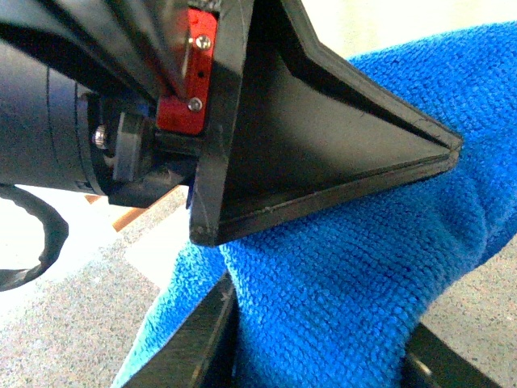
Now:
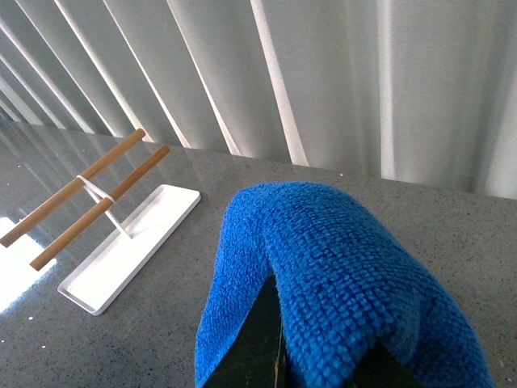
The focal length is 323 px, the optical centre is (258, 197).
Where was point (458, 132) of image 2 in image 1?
out of view
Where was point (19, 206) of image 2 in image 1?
hidden
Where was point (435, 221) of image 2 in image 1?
out of view
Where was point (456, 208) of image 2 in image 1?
out of view
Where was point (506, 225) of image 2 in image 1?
out of view
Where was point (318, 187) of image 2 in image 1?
moved
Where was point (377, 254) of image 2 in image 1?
on the gripper
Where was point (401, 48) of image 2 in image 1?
out of view
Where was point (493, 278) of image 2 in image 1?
out of view
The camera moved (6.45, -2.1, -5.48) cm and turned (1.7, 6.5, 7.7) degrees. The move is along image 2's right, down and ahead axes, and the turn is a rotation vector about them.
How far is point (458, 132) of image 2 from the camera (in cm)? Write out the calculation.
Same point in image 1: out of view, so can't triangulate
Depth ≈ 40.3 cm
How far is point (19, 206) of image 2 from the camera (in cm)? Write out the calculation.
Same point in image 1: hidden, so can't triangulate
Depth ≈ 76.9 cm
